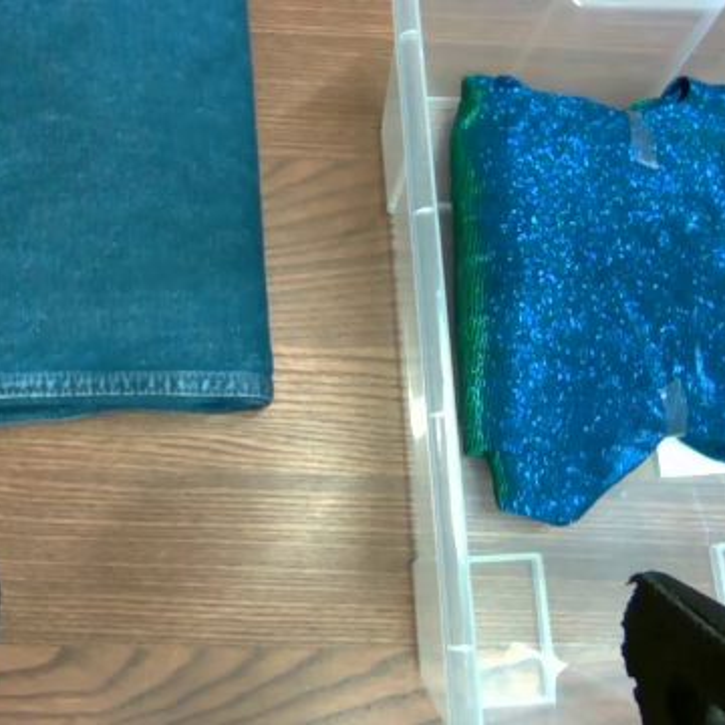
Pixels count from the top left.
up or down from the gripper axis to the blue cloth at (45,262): down
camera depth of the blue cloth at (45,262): 0.322 m
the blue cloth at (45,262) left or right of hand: left
